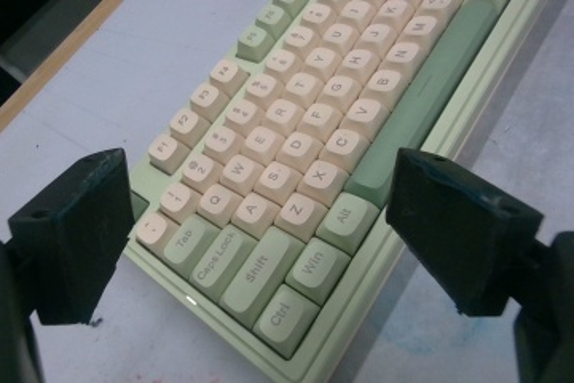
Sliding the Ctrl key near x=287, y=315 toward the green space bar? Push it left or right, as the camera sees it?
right
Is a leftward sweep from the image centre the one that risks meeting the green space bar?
no
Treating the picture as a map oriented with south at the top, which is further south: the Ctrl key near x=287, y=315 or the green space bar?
the green space bar
